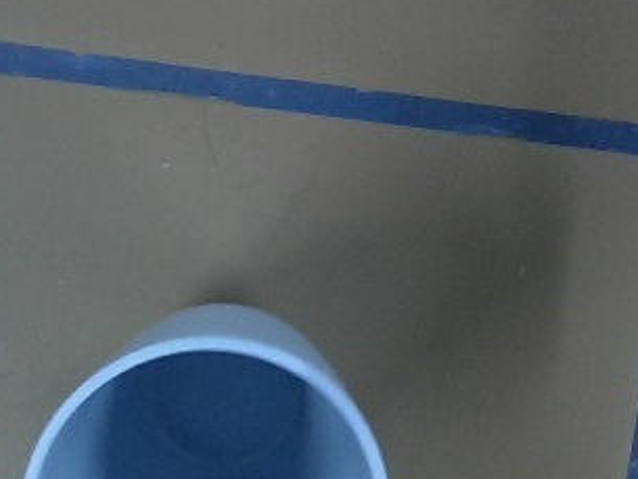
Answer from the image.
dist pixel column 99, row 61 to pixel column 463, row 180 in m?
Around 0.12 metres.
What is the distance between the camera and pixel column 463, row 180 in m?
That's 0.30 metres.
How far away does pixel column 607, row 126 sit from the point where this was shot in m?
0.30 metres.
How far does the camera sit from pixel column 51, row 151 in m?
That's 0.29 metres.
